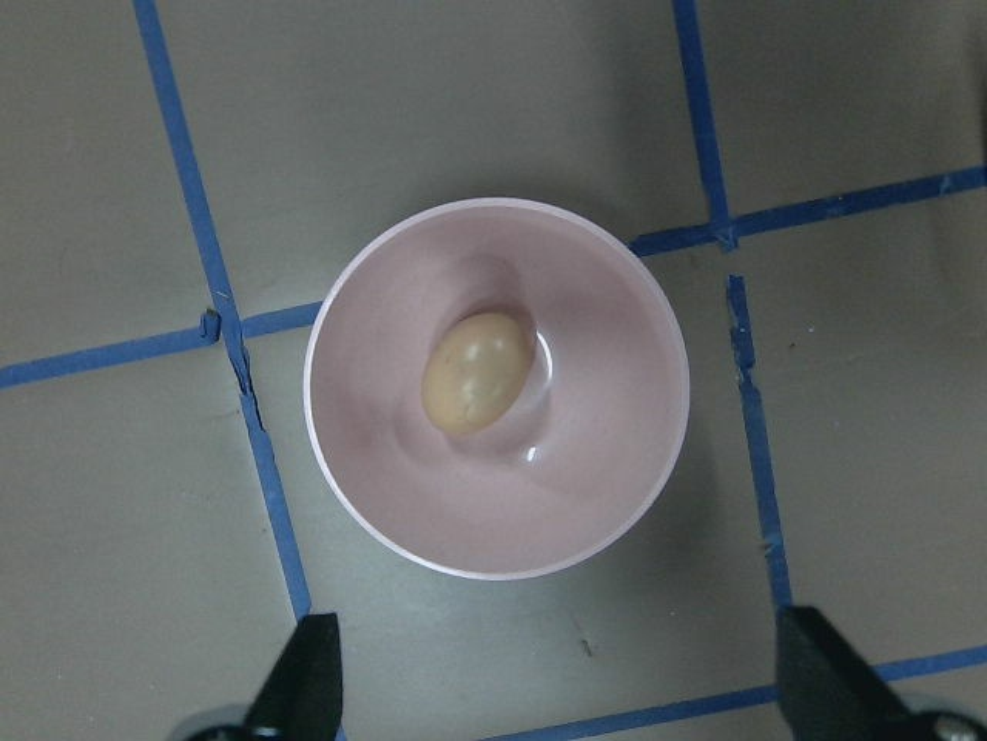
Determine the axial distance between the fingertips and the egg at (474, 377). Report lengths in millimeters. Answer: The egg at (474, 377) is 147 millimeters ahead.
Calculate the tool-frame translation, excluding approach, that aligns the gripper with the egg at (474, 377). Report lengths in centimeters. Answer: The in-plane displacement from the gripper axis to the egg at (474, 377) amounts to 2.3 centimeters to the left and 4.0 centimeters up.
